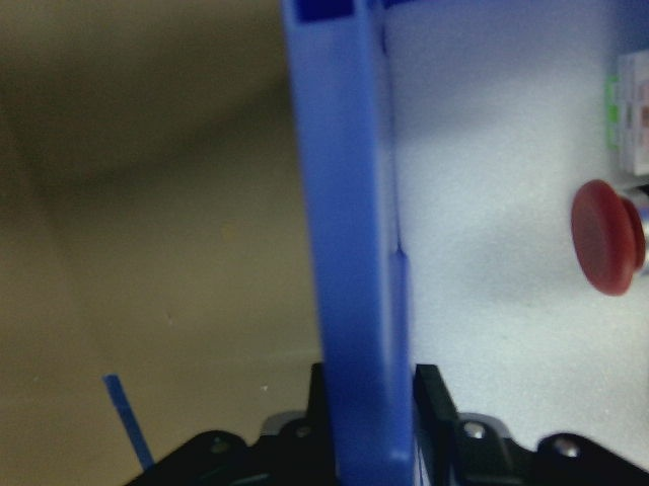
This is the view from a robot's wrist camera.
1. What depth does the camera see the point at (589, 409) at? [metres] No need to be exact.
~0.24 m
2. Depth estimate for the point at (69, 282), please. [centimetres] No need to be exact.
~25 cm
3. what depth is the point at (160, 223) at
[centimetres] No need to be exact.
~24 cm
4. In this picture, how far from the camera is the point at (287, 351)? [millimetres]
~250 mm
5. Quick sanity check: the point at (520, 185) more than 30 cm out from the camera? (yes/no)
no
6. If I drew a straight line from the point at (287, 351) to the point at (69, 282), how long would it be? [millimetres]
~124 mm
